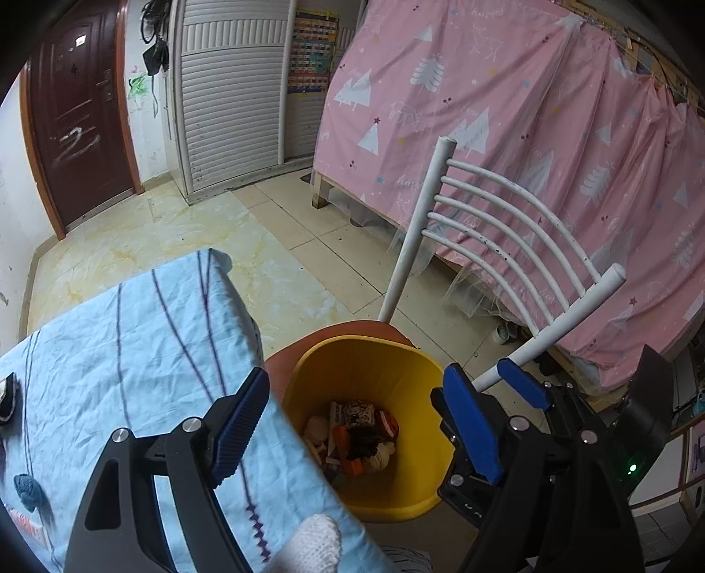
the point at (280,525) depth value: 121 mm
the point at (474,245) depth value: 1017 mm
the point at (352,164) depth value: 1240 mm
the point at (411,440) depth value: 419 mm
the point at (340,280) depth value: 1298 mm
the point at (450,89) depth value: 807 mm
